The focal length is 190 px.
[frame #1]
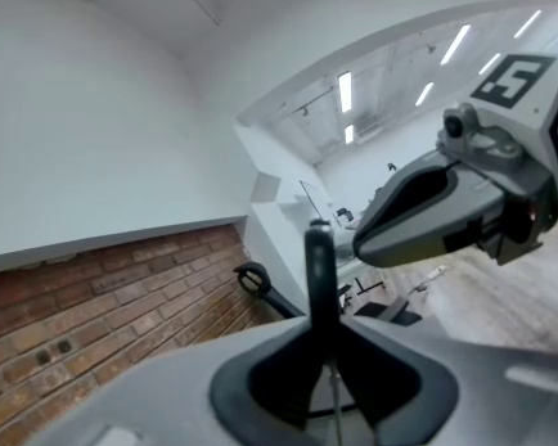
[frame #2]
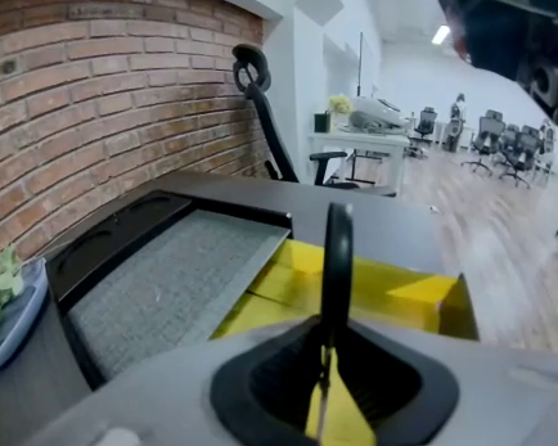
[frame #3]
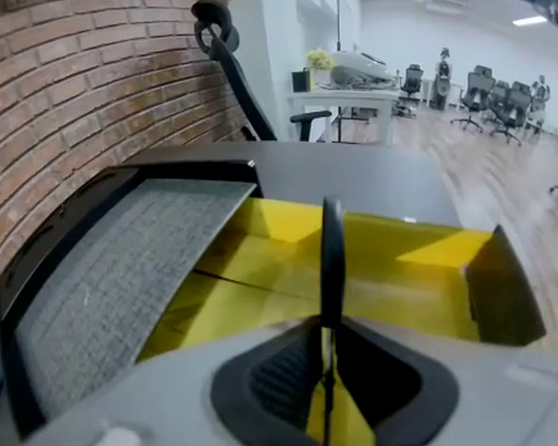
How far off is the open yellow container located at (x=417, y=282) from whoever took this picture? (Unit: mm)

About 119 millimetres.

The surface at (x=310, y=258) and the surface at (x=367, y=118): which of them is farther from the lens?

The surface at (x=367, y=118).

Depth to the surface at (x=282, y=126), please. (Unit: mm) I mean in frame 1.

About 3690 millimetres.

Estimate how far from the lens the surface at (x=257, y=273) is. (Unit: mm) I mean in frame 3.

About 156 millimetres.

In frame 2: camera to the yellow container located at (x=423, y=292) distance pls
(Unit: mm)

About 159 millimetres.

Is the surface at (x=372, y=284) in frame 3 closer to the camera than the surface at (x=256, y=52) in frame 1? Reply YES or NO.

YES.

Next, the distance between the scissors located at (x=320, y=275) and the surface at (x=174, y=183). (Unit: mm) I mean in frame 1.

About 1006 millimetres.

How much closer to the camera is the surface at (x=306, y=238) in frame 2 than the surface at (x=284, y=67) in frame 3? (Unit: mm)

653 millimetres.

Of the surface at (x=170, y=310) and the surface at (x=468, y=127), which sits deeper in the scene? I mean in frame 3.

The surface at (x=468, y=127).

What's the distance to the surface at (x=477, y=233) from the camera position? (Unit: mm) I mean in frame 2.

About 1230 millimetres.

